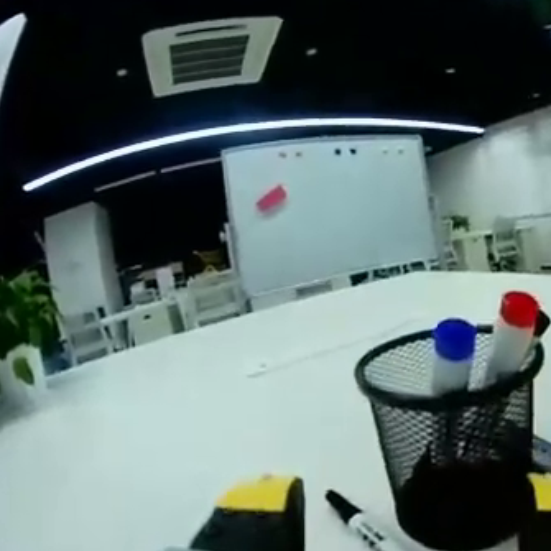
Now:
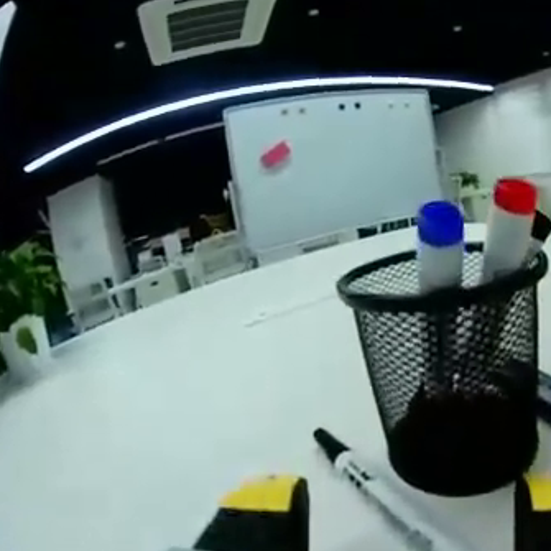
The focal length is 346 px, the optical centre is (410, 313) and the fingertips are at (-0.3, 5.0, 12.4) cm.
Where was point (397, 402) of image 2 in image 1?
[409, 473]
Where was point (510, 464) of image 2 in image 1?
[510, 520]
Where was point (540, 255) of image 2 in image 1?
[537, 347]
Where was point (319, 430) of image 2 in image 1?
[331, 492]
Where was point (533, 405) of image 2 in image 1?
[528, 466]
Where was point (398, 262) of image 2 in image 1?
[407, 343]
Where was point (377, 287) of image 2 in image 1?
[392, 381]
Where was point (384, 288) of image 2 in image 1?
[399, 384]
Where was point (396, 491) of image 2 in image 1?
out of view
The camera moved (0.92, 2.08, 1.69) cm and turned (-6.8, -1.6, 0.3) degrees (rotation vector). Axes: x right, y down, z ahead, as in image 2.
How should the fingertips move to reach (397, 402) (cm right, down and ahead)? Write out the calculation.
In image 1: (409, 473)
Lens distortion: too large to triangulate
Depth ≈ 13.4 cm
Right of the camera = (x - centre x) · depth / focal length = (397 - 410) · 13.4 / 346 = -0.5 cm
Down from the camera = (y - centre y) · depth / focal length = (402 - 313) · 13.4 / 346 = 3.4 cm
From the fingertips = (right, down, depth) - fingertips = (-0.5, 3.4, 13.4) - (-0.3, 5.0, 12.4) = (-0.2, -1.6, 1.0) cm
Would the fingertips close on that exact spot? maybe
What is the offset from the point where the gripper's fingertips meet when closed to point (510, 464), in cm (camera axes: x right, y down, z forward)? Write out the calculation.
In image 1: (510, 520)
Lens distortion: too large to triangulate
Depth ≈ 14.2 cm
Right of the camera ≈ 4.5 cm
Down from the camera ≈ 6.9 cm
From the fingertips = (right, down, depth) - fingertips = (4.5, 6.9, 14.2) - (-0.3, 5.0, 12.4) = (4.8, 1.9, 1.8) cm
Would the fingertips close on that exact spot? no
